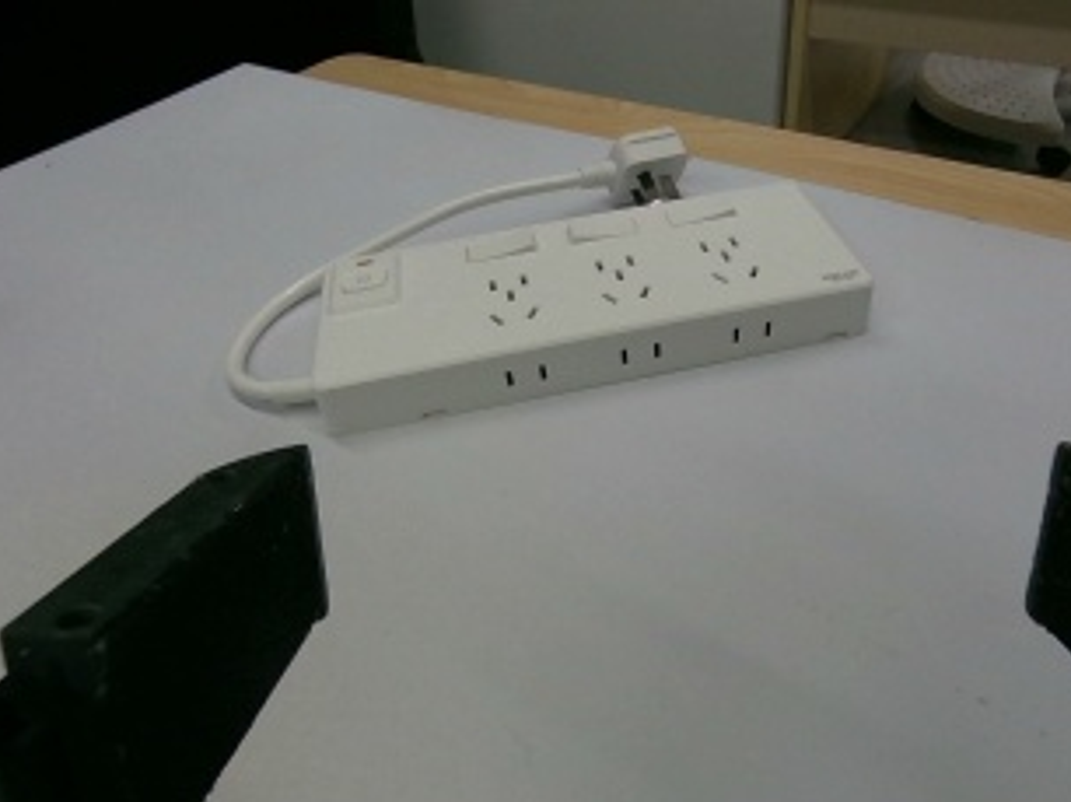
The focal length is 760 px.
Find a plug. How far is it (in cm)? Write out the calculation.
Pixel: (649, 152)
Opposite edges: (614, 174), (683, 160)
Size in the image = √((683 - 614)² + (174 - 160)²) = 70 px
Real size ≈ 3.5 cm
Depth = focal length · real size / size in the image = 760 · 3.5 / 70 = 38.0 cm
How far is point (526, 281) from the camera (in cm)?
30.7
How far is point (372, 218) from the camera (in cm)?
40.2
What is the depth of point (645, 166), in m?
0.36
